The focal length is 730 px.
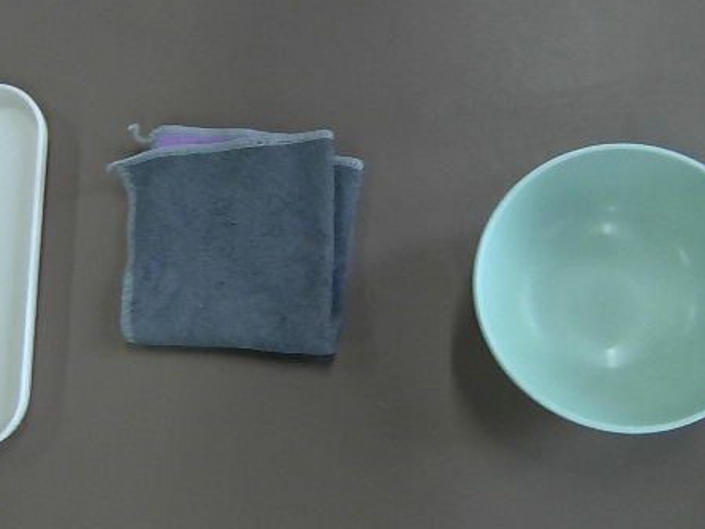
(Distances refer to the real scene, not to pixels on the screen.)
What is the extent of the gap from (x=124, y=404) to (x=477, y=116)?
25.9 centimetres

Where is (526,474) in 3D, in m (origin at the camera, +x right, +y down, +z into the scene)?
(0.091, 0.110, 0.381)

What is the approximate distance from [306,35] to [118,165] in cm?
13.4

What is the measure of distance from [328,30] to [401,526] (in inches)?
11.21

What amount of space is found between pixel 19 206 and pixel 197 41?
5.78 inches

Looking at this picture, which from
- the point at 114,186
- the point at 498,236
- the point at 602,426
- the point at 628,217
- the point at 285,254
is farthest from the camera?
the point at 114,186

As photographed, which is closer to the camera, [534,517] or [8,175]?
[534,517]

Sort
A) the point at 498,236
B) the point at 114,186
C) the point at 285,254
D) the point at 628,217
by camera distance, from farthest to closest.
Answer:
the point at 114,186 > the point at 285,254 > the point at 628,217 > the point at 498,236

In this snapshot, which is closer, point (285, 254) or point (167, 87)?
point (285, 254)

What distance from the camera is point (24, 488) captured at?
1.356ft

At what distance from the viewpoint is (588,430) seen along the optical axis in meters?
0.381

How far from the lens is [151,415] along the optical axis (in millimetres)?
411

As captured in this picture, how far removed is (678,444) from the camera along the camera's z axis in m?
0.374

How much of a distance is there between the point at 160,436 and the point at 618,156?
0.282 meters

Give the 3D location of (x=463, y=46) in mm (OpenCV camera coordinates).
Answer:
(63, -125, 425)

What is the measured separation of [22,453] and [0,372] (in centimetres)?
4.9

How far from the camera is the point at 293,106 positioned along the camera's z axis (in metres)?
0.432

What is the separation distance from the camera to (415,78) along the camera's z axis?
0.425 metres

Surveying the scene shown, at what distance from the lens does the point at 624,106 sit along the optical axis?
40.7 centimetres

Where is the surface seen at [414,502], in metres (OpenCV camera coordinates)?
(0.033, 0.126, 0.385)

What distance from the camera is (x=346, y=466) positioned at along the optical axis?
39.2cm

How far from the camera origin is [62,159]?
0.446 m

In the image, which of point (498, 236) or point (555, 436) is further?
point (555, 436)
